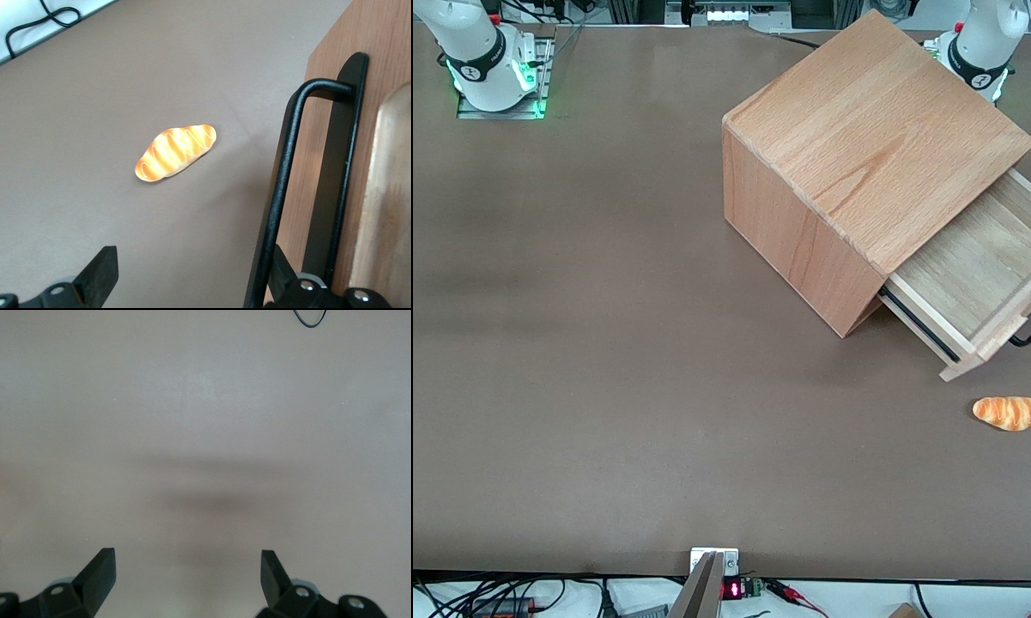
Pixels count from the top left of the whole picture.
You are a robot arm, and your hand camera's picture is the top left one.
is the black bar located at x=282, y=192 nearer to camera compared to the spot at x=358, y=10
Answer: Yes.
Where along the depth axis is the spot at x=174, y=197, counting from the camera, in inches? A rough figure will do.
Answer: Maybe 15 in.
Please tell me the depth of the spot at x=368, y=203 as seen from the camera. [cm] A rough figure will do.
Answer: Somewhere near 12 cm.
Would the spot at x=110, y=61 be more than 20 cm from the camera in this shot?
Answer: Yes.
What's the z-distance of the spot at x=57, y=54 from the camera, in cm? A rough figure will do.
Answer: Somewhere near 41 cm.
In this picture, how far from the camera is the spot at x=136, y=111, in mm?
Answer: The depth is 399 mm.
